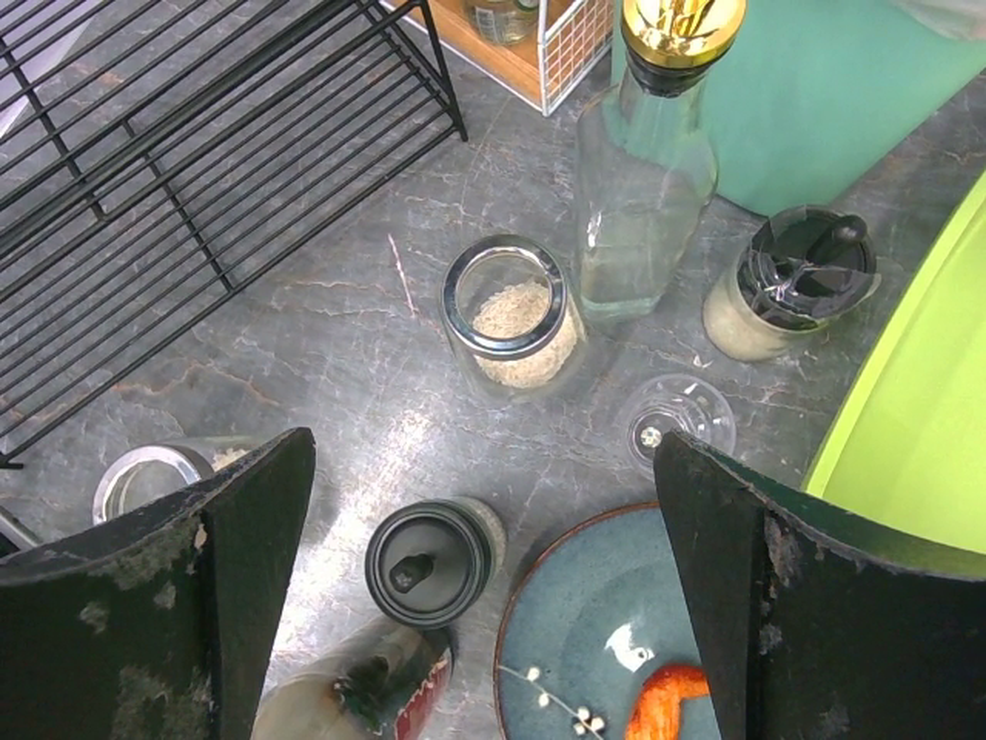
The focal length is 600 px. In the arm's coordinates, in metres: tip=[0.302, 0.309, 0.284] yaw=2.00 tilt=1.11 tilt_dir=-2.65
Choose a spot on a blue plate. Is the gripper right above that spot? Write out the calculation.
Blue plate: at (596, 615)
Spot straight below the gripper: (533, 486)
Error right in the picture ≈ 0.039 m
Error up in the picture ≈ -0.081 m
Picture right, in the arm's axes = (cos(yaw), sin(yaw)) = (cos(2.00), sin(2.00)) = (-0.416, 0.909)
Picture up, in the arm's axes = (-sin(yaw), cos(yaw)) = (-0.909, -0.416)
Move = error right · picture right + error up · picture up = 0.039 · (-0.416, 0.909) + (-0.081) · (-0.909, -0.416) = (0.057, 0.069) m
New position = tip + move = (0.302, 0.309) + (0.057, 0.069) = (0.359, 0.378) m
Distance to move = √(0.057² + 0.069²) = 0.089 m
Lined up (within 0.02 m)? 0.089 ≥ 0.02, so no
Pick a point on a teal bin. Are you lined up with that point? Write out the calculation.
Teal bin: at (823, 84)
Spot straight below the gripper: (533, 486)
Error right in the picture ≈ 0.146 m
Error up in the picture ≈ 0.173 m
Picture right, in the arm's axes = (cos(yaw), sin(yaw)) = (cos(2.00), sin(2.00)) = (-0.416, 0.909)
Picture up, in the arm's axes = (-sin(yaw), cos(yaw)) = (-0.909, -0.416)
Move = error right · picture right + error up · picture up = 0.146 · (-0.416, 0.909) + 0.173 · (-0.909, -0.416) = (-0.218, 0.061) m
New position = tip + move = (0.302, 0.309) + (-0.218, 0.061) = (0.084, 0.370) m
Distance to move = √((-0.218)² + 0.061²) = 0.226 m
Lined up (within 0.02 m)? 0.226 ≥ 0.02, so no
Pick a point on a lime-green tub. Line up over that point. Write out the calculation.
Lime-green tub: at (902, 458)
Spot straight below the gripper: (533, 486)
Error right in the picture ≈ 0.237 m
Error up in the picture ≈ 0.013 m
Picture right, in the arm's axes = (cos(yaw), sin(yaw)) = (cos(2.00), sin(2.00)) = (-0.416, 0.909)
Picture up, in the arm's axes = (-sin(yaw), cos(yaw)) = (-0.909, -0.416)
Move = error right · picture right + error up · picture up = 0.237 · (-0.416, 0.909) + 0.013 · (-0.909, -0.416) = (-0.110, 0.210) m
New position = tip + move = (0.302, 0.309) + (-0.110, 0.210) = (0.192, 0.519) m
Distance to move = √((-0.110)² + 0.210²) = 0.237 m
Lined up before moving (within 0.02 m)? 0.237 ≥ 0.02, so no
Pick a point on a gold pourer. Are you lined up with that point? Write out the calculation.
Gold pourer: at (680, 34)
Spot straight below the gripper: (533, 486)
Error right in the picture ≈ 0.058 m
Error up in the picture ≈ 0.114 m
Picture right, in the arm's axes = (cos(yaw), sin(yaw)) = (cos(2.00), sin(2.00)) = (-0.416, 0.909)
Picture up, in the arm's axes = (-sin(yaw), cos(yaw)) = (-0.909, -0.416)
Move = error right · picture right + error up · picture up = 0.058 · (-0.416, 0.909) + 0.114 · (-0.909, -0.416) = (-0.128, 0.005) m
New position = tip + move = (0.302, 0.309) + (-0.128, 0.005) = (0.174, 0.314) m
Distance to move = √((-0.128)² + 0.005²) = 0.128 m
Lined up (within 0.02 m)? 0.128 ≥ 0.02, so no
